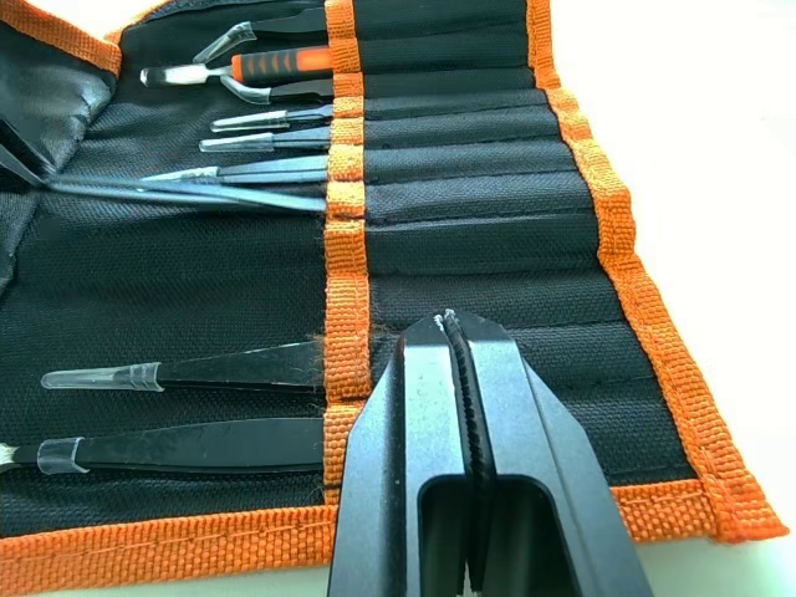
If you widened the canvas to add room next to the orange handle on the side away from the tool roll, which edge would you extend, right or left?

left

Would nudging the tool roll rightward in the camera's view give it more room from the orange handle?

yes

